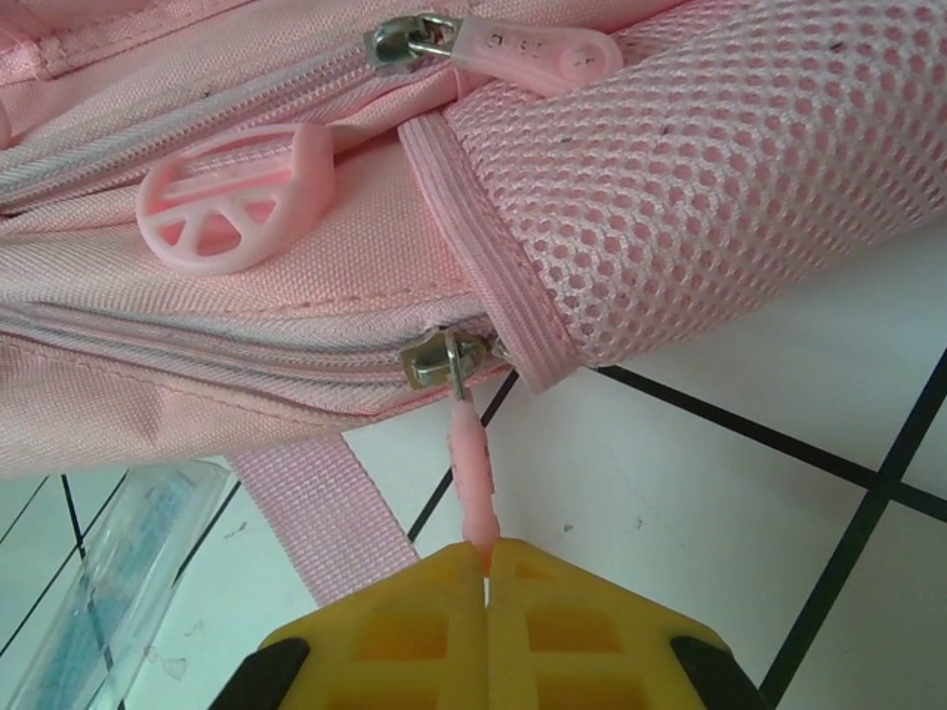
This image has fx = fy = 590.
### To come at the round pink charm @ [237, 193] from its side facing the gripper, should you approach it from its left or right, in the camera's view?
right

### Which side should I shove the round pink charm @ [237, 193] from, left or right, so it slides out of the frame across the closer side edge?
right

